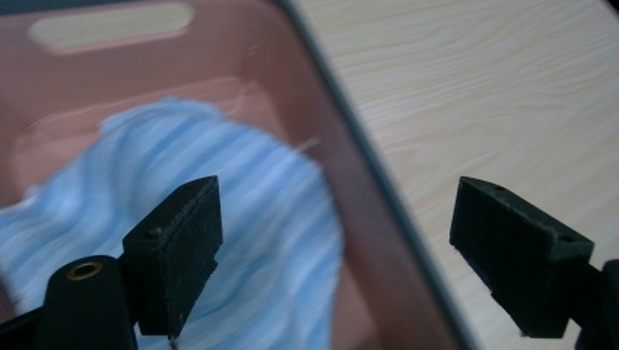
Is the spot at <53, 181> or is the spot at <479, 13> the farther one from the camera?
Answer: The spot at <479, 13>.
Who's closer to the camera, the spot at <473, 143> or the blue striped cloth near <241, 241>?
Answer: The blue striped cloth near <241, 241>.
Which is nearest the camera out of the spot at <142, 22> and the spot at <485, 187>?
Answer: The spot at <485, 187>.
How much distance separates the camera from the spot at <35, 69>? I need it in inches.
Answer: About 8 inches.
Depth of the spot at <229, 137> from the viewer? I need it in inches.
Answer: About 9 inches.
